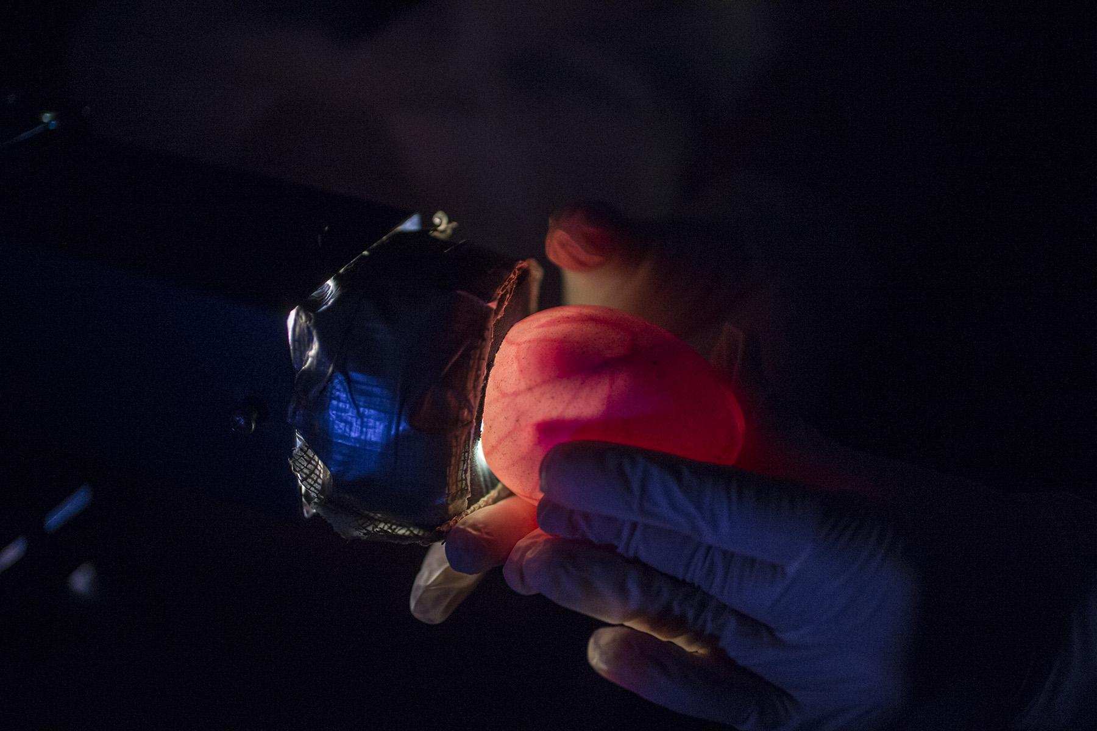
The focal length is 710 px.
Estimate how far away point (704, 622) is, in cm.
24.5
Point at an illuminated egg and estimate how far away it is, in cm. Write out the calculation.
Pixel: (600, 392)
Endpoints: (486, 392), (734, 397)
Apparent span = √((734 − 486)² + (397 − 392)²) = 248 px
Actual span ≈ 7.4 cm
Depth = focal length × actual span ÷ apparent span = 710 × 7.4 ÷ 248 = 21.2 cm
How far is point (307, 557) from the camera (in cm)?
30.7
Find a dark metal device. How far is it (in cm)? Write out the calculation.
Pixel: (400, 382)
Endpoints: (358, 537), (443, 215)
Apparent span = √((443 − 358)² + (537 − 215)²) = 333 px
Actual span ≈ 8.9 cm
Depth = focal length × actual span ÷ apparent span = 710 × 8.9 ÷ 333 = 19.0 cm
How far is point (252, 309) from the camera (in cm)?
19.6
